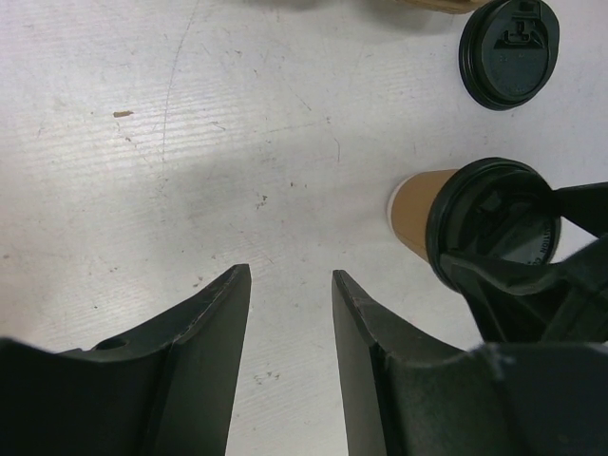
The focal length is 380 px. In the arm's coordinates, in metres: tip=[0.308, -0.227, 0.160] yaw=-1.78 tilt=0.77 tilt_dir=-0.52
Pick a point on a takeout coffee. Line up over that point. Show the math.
Takeout coffee: pixel (423, 212)
Where the gripper would land: (243, 225)
Error right in the picture ≈ 0.106 m
Error up in the picture ≈ 0.015 m
Picture right, in the arm's axes = (cos(yaw), sin(yaw)) = (cos(-1.78), sin(-1.78)) = (-0.208, -0.978)
Picture up, in the arm's axes = (-sin(yaw), cos(yaw)) = (0.978, -0.208)
Move = error right · picture right + error up · picture up = 0.106 · (-0.208, -0.978) + 0.015 · (0.978, -0.208) = (-0.007, -0.107) m
New position = tip + move = (0.308, -0.227) + (-0.007, -0.107) = (0.301, -0.334) m
Distance to move = √((-0.007)² + (-0.107)²) = 0.107 m
Lined up before the move (within 0.02 m)? 0.107 ≥ 0.02, so no
